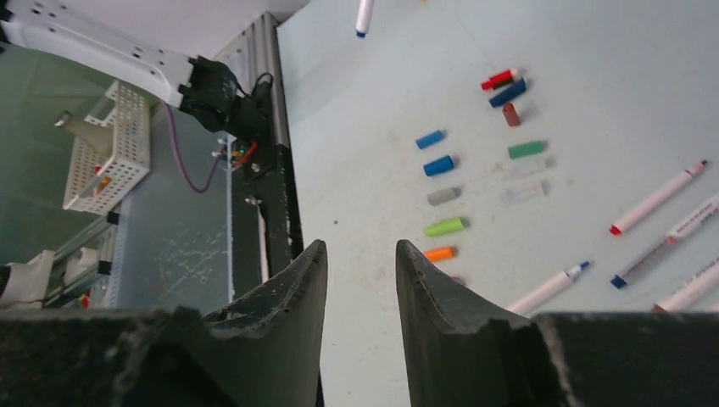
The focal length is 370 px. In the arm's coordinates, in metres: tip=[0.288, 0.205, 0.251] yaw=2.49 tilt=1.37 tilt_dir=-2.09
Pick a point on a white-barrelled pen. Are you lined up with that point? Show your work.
White-barrelled pen: pixel (548, 290)
Where the gripper would land if lowered vertically: (504, 318)
Offset right in the image ≈ 0.042 m
Offset up in the image ≈ 0.019 m
Image right, in the arm's axes = (cos(yaw), sin(yaw)) = (cos(2.49), sin(2.49)) = (-0.795, 0.606)
Image up, in the arm's axes = (-sin(yaw), cos(yaw)) = (-0.606, -0.795)
Move = offset right * image right + offset up * image up = 0.042 * (-0.795, 0.606) + 0.019 * (-0.606, -0.795) = (-0.045, 0.010) m
Target = tip + move = (0.288, 0.205) + (-0.045, 0.010) = (0.243, 0.215) m
Distance to move = sqrt((-0.045)^2 + 0.010^2) = 0.046 m
Lined up (within 0.02 m)? 0.046 >= 0.02, so no
